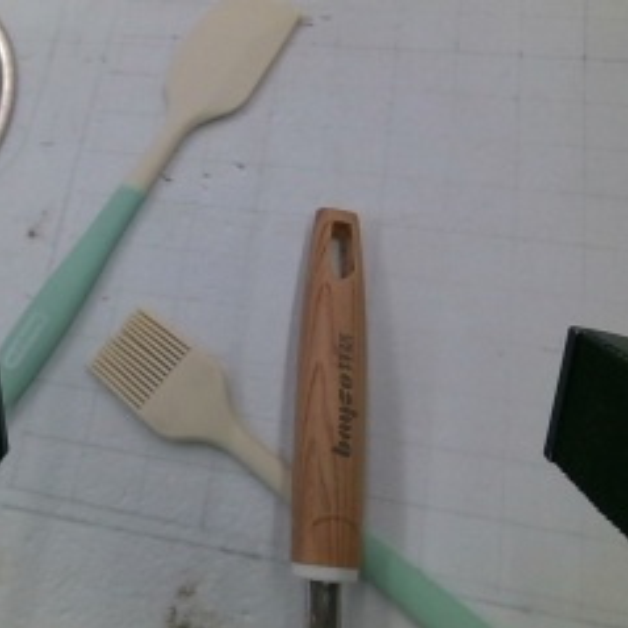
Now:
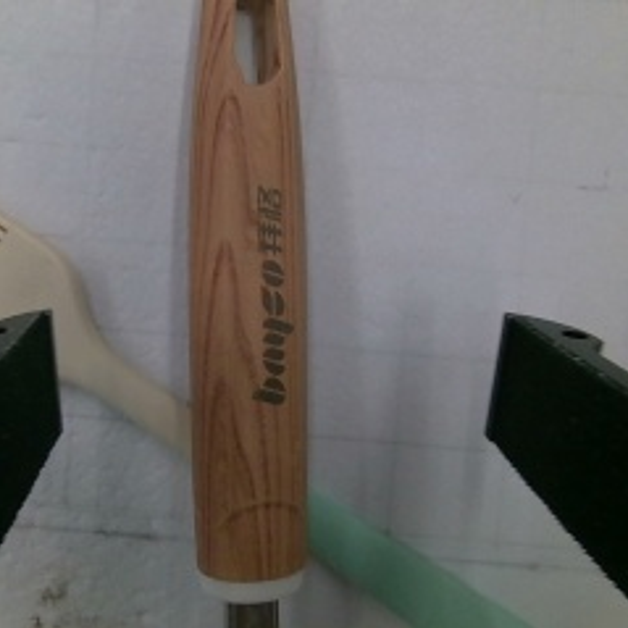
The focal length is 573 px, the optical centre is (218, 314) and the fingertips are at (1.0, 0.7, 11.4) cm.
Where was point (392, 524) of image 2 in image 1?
[421, 564]
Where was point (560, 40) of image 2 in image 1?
[524, 263]
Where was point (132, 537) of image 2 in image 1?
[244, 555]
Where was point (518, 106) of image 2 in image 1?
[500, 299]
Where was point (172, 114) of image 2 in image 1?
[289, 291]
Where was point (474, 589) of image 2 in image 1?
[479, 618]
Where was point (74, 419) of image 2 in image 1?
[215, 470]
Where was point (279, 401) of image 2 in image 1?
[347, 456]
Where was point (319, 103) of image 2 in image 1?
[377, 290]
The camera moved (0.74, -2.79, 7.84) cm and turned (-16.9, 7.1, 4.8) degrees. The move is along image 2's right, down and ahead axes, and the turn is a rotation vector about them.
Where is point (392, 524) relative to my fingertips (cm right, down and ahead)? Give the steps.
Match in image 1: (421, 564)
Lens distortion: small
Corrected for the turn = (421, 564) rotated by (16.9, -7.1, -4.8) degrees = (343, 363)
Shift in y = 363 − 524 = -161 px
Pixels from centre = 363 − 314 = 49 px
Depth = (focal length × move down − pixels from centre × move ahead) ÷ shift = (573 × (-2.79) − 49 × 7.84) ÷ (-161) = (-1598.67 − 384.16) ÷ (-161) = -1982.83 ÷ (-161) = 12.3 cm
Right of the camera = (x − centre x) × depth ÷ focal length = (392 − 218) × 12.3 ÷ 573 = 3.7 cm
Down from the camera = (y − centre y) × depth ÷ focal length = (524 − 314) × 12.3 ÷ 573 = 4.5 cm
From the fingertips = (right, down, depth) − fingertips = (3.7, 4.5, 12.3) − (1.0, 0.7, 11.4) = (2.7, 3.8, 0.9) cm
Is that point where the fingertips would close? no
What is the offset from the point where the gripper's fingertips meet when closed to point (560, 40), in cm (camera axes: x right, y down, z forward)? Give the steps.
Match in image 1: (524, 263)
Lens distortion: small
Corrected for the turn = (524, 263) rotated by (16.9, -7.1, -4.8) degrees = (445, 67)
Shift in x = 445 − 560 = -115 px
Pixels from centre = 445 − 218 = 227 px
Depth = (focal length × move right − pixels from centre × move ahead) ÷ shift = (573 × 0.74 − 227 × 7.84) ÷ (-115) = (424.02 − 1779.68) ÷ (-115) = -1355.66 ÷ (-115) = 11.8 cm
Right of the camera = (x − centre x) × depth ÷ focal length = (560 − 218) × 11.8 ÷ 573 = 7.0 cm
Down from the camera = (y − centre y) × depth ÷ focal length = (40 − 314) × 11.8 ÷ 573 = -5.6 cm
From the fingertips = (right, down, depth) − fingertips = (7.0, -5.6, 11.8) − (1.0, 0.7, 11.4) = (6.0, -6.3, 0.4) cm
Is that point where the fingertips would close? no
